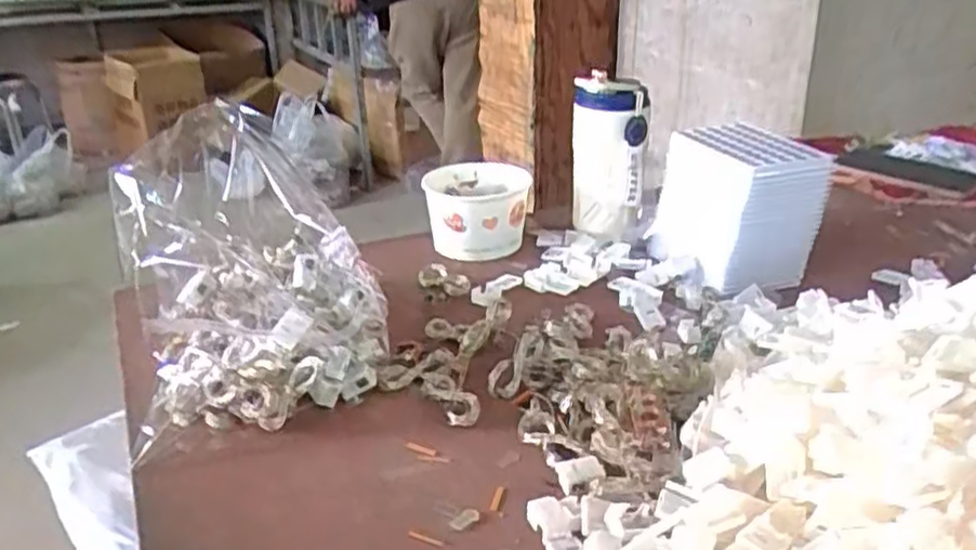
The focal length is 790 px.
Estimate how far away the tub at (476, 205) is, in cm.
84.0
